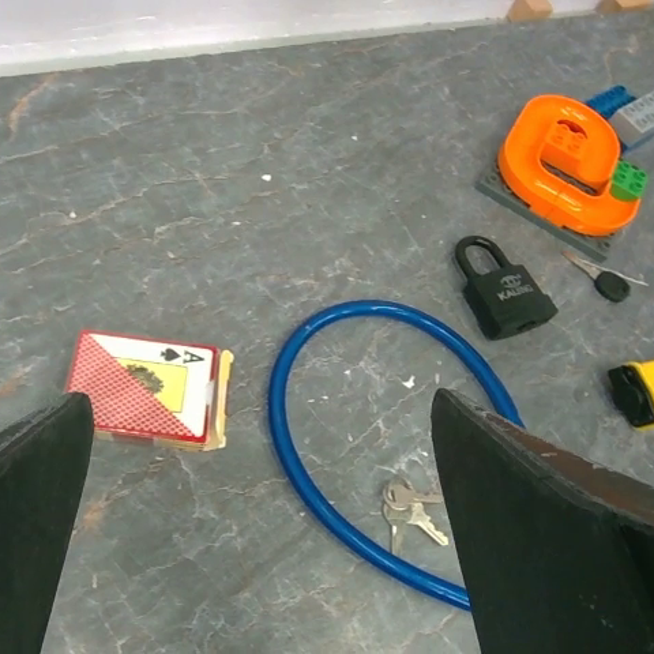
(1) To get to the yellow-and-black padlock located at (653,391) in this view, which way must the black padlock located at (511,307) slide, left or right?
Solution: right
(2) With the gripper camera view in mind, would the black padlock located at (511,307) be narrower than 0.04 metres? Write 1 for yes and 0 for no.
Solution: 0
